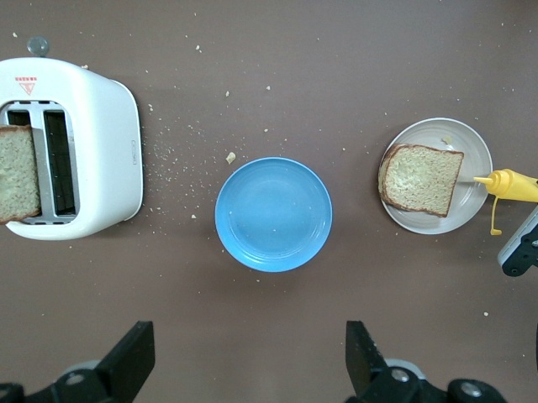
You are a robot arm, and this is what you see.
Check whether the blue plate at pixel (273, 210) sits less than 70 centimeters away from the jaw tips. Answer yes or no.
Yes.
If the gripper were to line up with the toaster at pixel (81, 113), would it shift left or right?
Left.
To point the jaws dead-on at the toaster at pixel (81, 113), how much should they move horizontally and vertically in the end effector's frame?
Left: 8.5 inches, then up: 5.9 inches.
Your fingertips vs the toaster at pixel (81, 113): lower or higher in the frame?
Lower.
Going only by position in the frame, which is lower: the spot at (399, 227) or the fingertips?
The fingertips.
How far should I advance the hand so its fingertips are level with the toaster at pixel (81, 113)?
About 9.2 inches.
